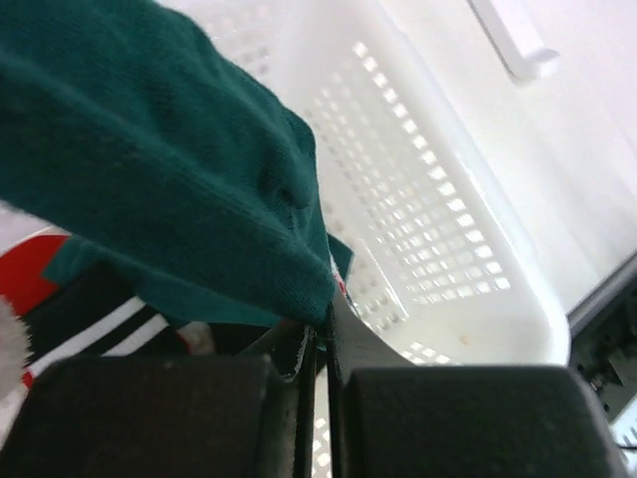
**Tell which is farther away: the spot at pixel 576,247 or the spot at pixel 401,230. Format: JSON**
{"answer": "spot at pixel 576,247"}

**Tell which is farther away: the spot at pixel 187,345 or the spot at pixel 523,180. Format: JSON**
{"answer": "spot at pixel 523,180"}

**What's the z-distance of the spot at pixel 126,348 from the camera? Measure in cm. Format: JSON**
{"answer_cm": 22.8}

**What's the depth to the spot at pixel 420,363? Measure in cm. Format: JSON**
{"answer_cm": 25.4}

